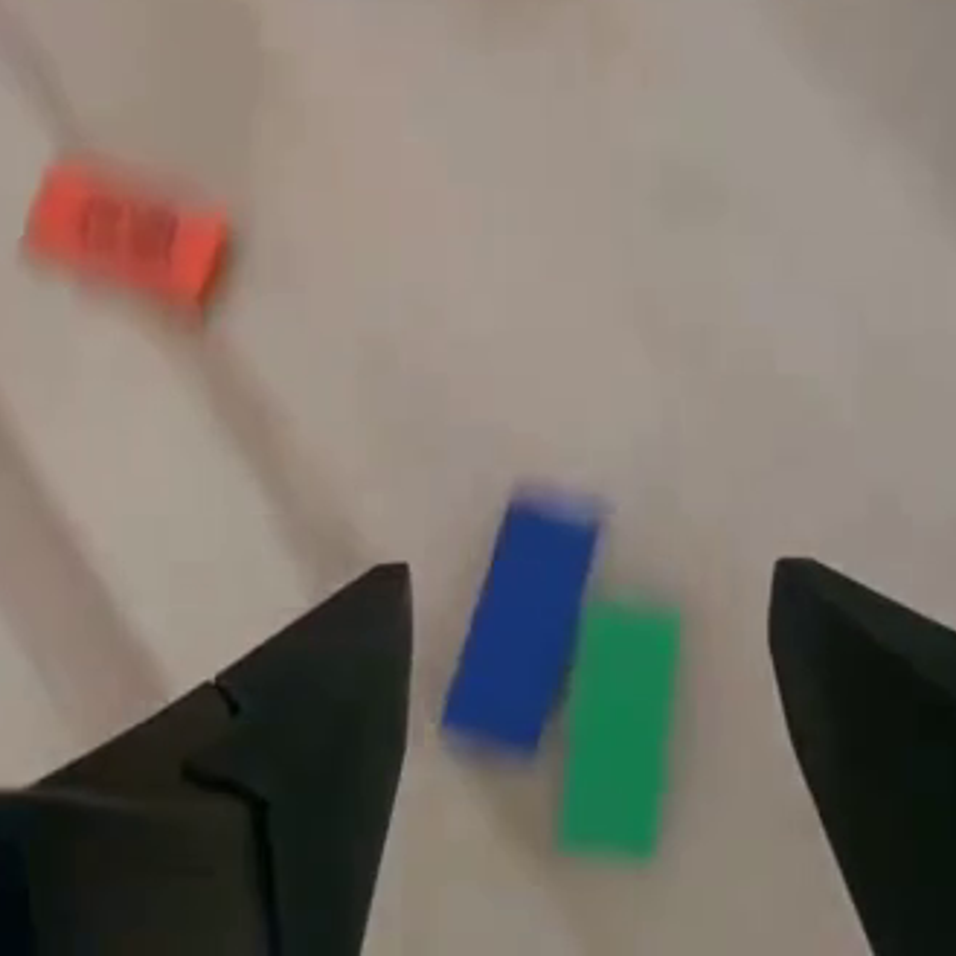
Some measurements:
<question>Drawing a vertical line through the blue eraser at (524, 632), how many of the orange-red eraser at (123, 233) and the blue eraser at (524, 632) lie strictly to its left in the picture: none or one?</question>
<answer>One.</answer>
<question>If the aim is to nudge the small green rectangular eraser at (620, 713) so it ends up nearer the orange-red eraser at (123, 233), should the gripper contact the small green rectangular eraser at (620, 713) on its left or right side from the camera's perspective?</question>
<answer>Right.</answer>
